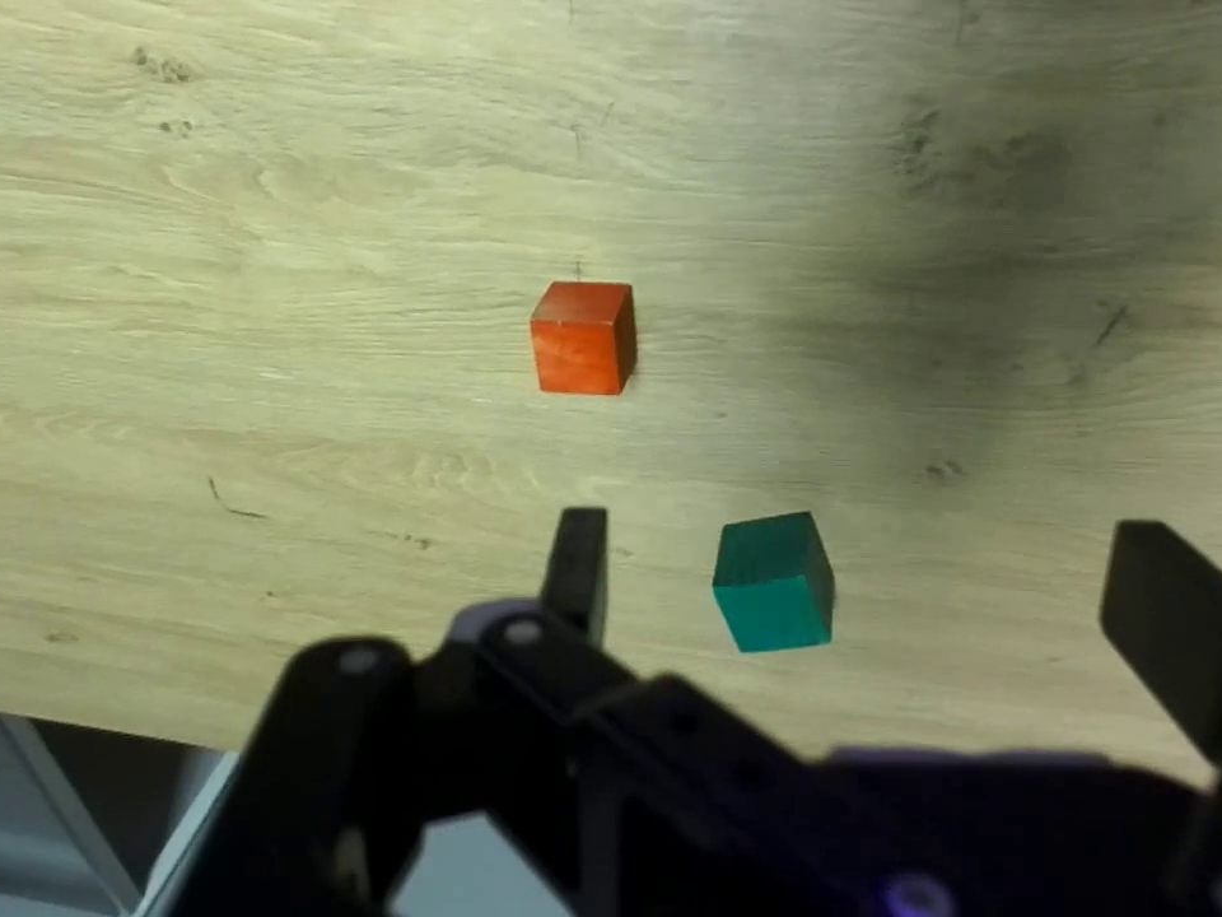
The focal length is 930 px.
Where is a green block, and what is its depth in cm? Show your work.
Position in the image: (773, 571)
Endpoints: (763, 519), (783, 649)
Apparent size = √((783 − 763)² + (649 − 519)²) = 132 px
Real size ≈ 6.9 cm
Distance = focal length × real size ÷ apparent size = 930 × 6.9 ÷ 132 = 48.6 cm
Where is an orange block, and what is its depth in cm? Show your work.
Position in the image: (586, 310)
Endpoints: (583, 283), (583, 392)
Apparent size = 392 − 283 = 109 px
Real size ≈ 5.2 cm
Distance = focal length × real size ÷ apparent size = 930 × 5.2 ÷ 109 = 44.4 cm
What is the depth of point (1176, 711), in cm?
13.7
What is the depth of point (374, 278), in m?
0.458
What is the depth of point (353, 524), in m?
0.565
